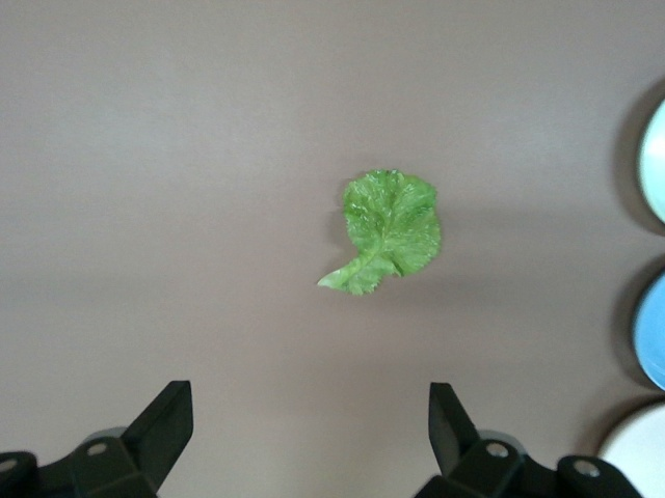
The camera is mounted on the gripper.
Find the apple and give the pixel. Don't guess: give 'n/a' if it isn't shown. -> n/a
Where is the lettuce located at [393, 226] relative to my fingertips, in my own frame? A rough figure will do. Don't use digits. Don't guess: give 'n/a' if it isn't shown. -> right: eight centimetres; up: seven centimetres; forward: thirty-one centimetres
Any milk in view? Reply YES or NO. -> NO
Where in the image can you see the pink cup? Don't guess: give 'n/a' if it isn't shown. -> n/a
